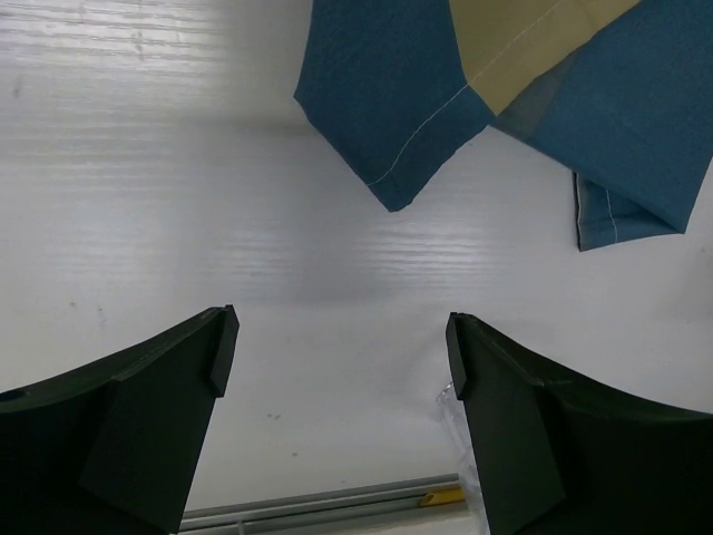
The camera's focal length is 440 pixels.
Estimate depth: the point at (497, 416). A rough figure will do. Approx. 11 centimeters.
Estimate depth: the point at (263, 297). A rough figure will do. Approx. 24 centimeters.
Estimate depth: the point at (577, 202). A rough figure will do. Approx. 25 centimeters.
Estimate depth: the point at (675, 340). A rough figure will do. Approx. 33 centimeters.
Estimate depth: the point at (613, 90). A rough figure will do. Approx. 21 centimeters.
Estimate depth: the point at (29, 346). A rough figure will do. Approx. 22 centimeters.
